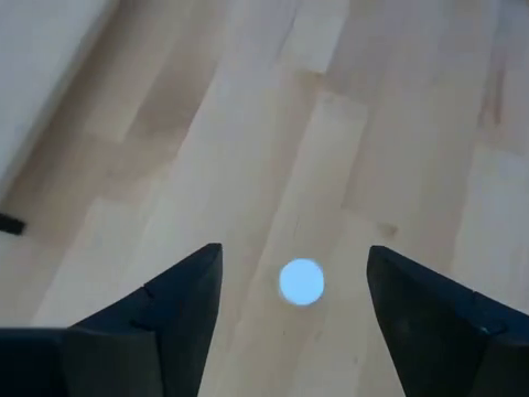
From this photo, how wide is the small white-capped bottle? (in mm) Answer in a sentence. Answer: My estimate is 35 mm.
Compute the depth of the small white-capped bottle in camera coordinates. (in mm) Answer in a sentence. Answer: The camera is 267 mm from the small white-capped bottle.
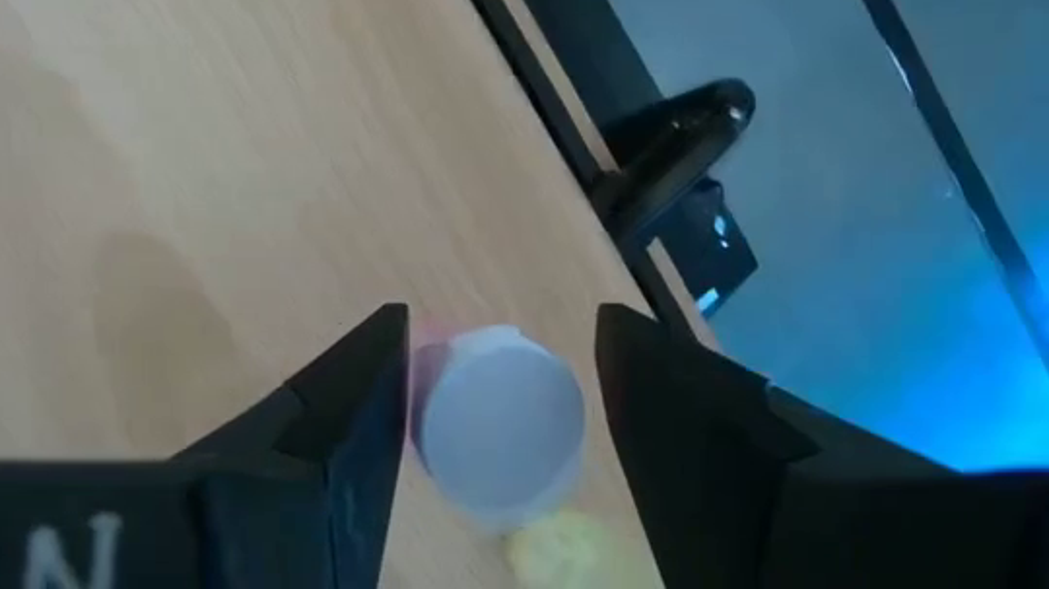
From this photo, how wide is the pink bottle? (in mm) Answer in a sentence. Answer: My estimate is 26 mm.
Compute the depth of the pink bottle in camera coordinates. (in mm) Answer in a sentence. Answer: The camera is 93 mm from the pink bottle.
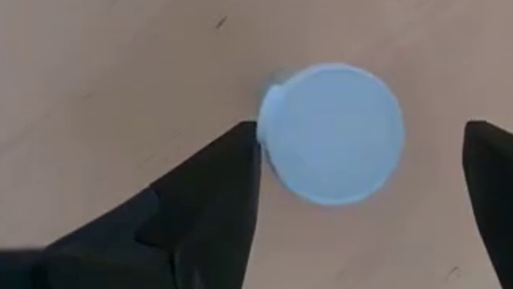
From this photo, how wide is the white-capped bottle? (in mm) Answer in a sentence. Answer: My estimate is 26 mm.
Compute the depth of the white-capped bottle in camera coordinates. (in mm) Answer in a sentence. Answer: The camera is 96 mm from the white-capped bottle.
